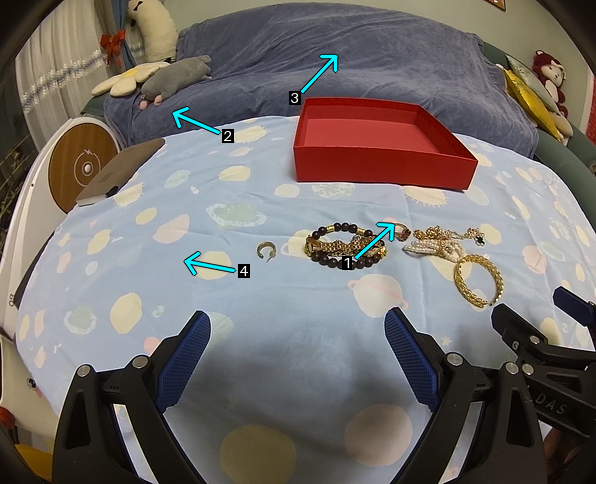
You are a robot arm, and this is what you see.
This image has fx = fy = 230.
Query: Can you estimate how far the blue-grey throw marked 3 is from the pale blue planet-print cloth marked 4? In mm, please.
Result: 1219 mm
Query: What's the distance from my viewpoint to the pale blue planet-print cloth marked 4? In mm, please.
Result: 207 mm
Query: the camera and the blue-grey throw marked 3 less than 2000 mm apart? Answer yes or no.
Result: yes
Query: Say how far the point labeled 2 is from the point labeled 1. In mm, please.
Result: 1031 mm
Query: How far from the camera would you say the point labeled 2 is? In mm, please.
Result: 776 mm
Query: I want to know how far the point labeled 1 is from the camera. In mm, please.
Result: 222 mm
